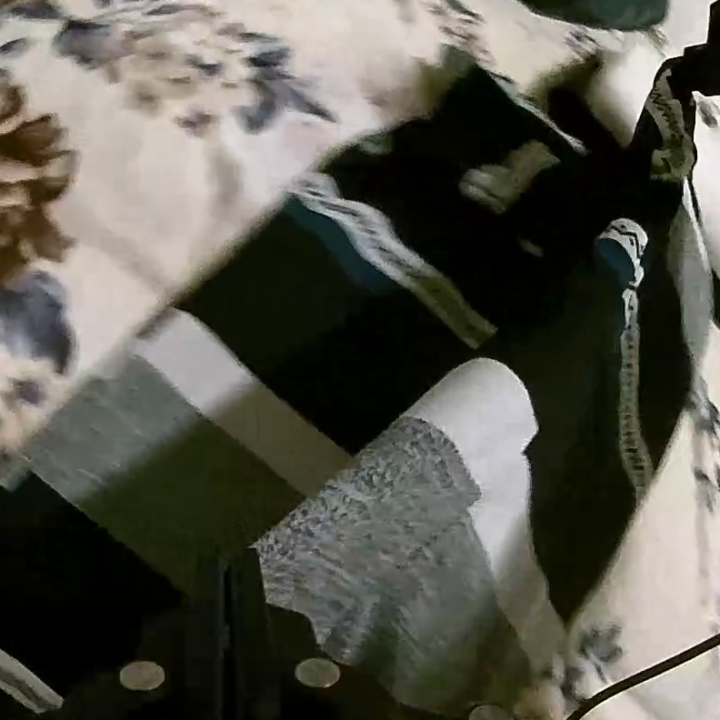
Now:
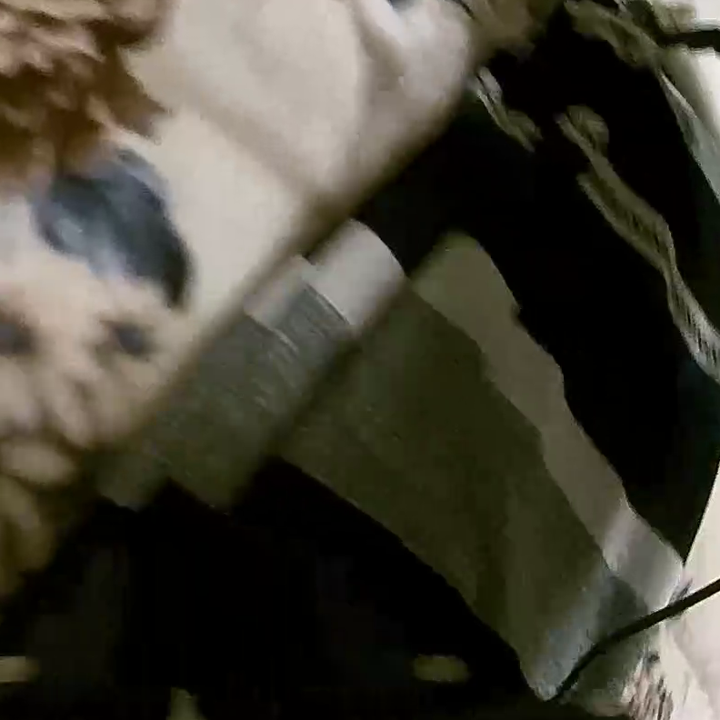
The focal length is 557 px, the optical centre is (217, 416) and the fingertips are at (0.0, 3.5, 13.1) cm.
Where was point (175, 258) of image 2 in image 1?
[64, 341]
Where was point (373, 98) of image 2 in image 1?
[216, 211]
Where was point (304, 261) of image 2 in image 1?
[138, 339]
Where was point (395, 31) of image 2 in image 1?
[242, 153]
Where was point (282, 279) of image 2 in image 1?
[123, 352]
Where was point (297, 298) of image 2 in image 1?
[130, 364]
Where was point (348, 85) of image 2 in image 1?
[198, 204]
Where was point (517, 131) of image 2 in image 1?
[340, 216]
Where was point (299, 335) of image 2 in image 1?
[129, 389]
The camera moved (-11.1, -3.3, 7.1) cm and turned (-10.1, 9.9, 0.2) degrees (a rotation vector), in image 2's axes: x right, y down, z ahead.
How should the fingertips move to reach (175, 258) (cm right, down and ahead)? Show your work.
Same point in image 1: (64, 341)
Lens distortion: small
Corrected for the turn = (64, 341) rotated by (10.1, -9.9, -0.2) degrees = (-56, 229)
Shift in x = -56 - 175 = -231 px
Pixels from centre = -56 - 217 = -273 px
Depth = (focal length * move right - pixels from centre * move ahead) / shift = (557 * (-11.1) - (-273) * 7.1) / (-231) = (-6182.7 - (-1938.3)) / (-231) = -4244.4 / (-231) = 18.4 cm
Right of the camera: about -1.4 cm
Down from the camera: about -5.4 cm
Offset = (right, down, depth) - fingertips = (-1.4, -5.4, 18.4) - (0.0, 3.5, 13.1) = (-1.4, -8.9, 5.3) cm
Between the fingers? no
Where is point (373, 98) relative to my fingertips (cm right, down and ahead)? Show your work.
Same point in image 1: (216, 211)
Lens distortion: too large to triangulate
Depth: about 18.9 cm
Right of the camera: about 6.2 cm
Down from the camera: about -12.6 cm
Offset = (right, down, depth) - fingertips = (6.2, -12.6, 18.9) - (0.0, 3.5, 13.1) = (6.2, -16.1, 5.8) cm
Between the fingers? no
